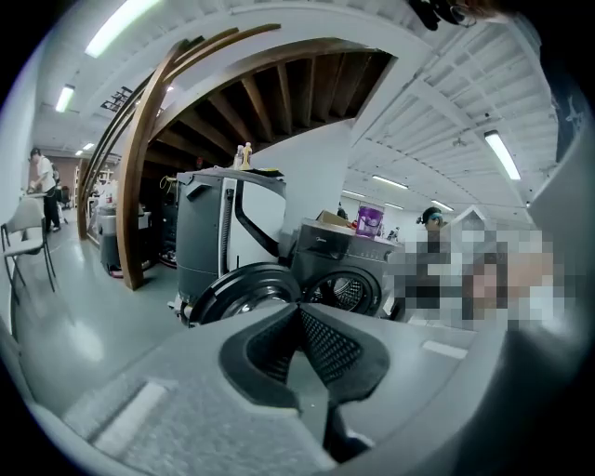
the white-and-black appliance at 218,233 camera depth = 70.6 centimetres
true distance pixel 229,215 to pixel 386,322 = 77.6 centimetres
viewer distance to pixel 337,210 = 204.6 centimetres
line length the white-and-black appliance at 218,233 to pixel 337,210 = 173.7 centimetres
